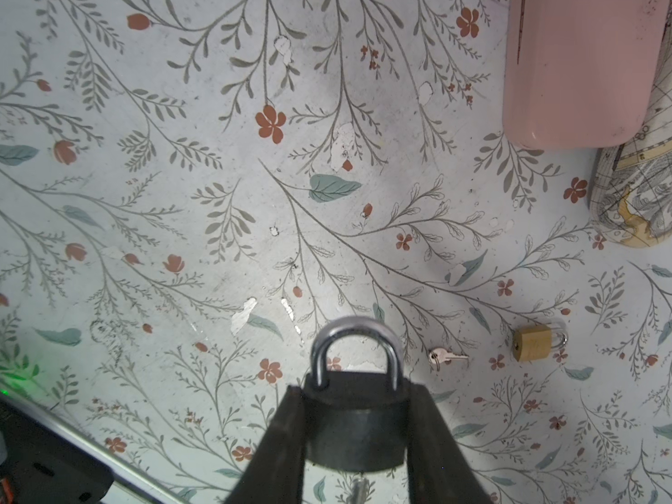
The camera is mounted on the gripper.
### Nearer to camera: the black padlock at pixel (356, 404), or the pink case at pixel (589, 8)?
the black padlock

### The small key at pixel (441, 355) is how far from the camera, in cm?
23.7 cm

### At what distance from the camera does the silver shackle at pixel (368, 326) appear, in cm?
9.1 cm

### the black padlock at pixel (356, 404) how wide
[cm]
3.0 cm

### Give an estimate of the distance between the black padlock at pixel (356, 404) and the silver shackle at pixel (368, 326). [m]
0.020 m

